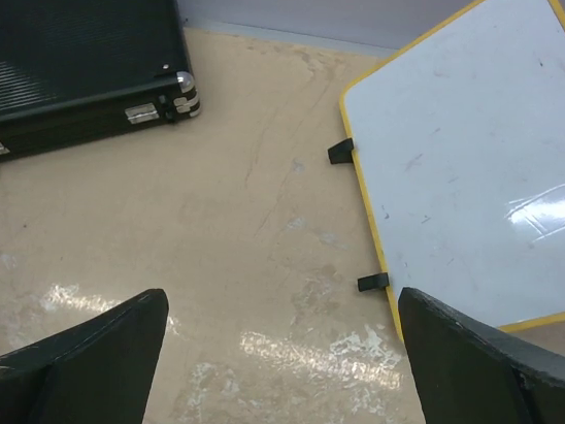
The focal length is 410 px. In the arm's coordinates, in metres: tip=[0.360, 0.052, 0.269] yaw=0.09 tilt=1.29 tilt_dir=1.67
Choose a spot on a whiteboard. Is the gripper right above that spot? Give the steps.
Whiteboard: pixel (477, 129)
Where the gripper would land: (291, 375)
Gap right in the image: about 0.168 m
Gap up in the image: about 0.198 m
Image right, in the arm's axes = (cos(yaw), sin(yaw)) = (cos(0.09), sin(0.09)) = (0.996, 0.090)
Image up, in the arm's axes = (-sin(yaw), cos(yaw)) = (-0.090, 0.996)
Move = gap right * image right + gap up * image up = 0.168 * (0.996, 0.090) + 0.198 * (-0.090, 0.996) = (0.150, 0.212) m
Target = tip + move = (0.360, 0.052) + (0.150, 0.212) = (0.510, 0.264) m
Distance to move = sqrt(0.150^2 + 0.212^2) = 0.260 m
Lined up (within 0.02 m)? 0.260 >= 0.02, so no
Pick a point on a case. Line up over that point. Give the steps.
Case: pixel (52, 71)
Where the gripper would land: (291, 375)
Gap right in the image: about -0.257 m
Gap up in the image: about 0.307 m
Image right, in the arm's axes = (cos(yaw), sin(yaw)) = (cos(0.09), sin(0.09)) = (0.996, 0.090)
Image up, in the arm's axes = (-sin(yaw), cos(yaw)) = (-0.090, 0.996)
Move = gap right * image right + gap up * image up = -0.257 * (0.996, 0.090) + 0.307 * (-0.090, 0.996) = (-0.284, 0.283) m
Target = tip + move = (0.360, 0.052) + (-0.284, 0.283) = (0.076, 0.335) m
Distance to move = sqrt((-0.284)^2 + 0.283^2) = 0.401 m
Lined up before the move (within 0.02 m)? 0.401 >= 0.02, so no
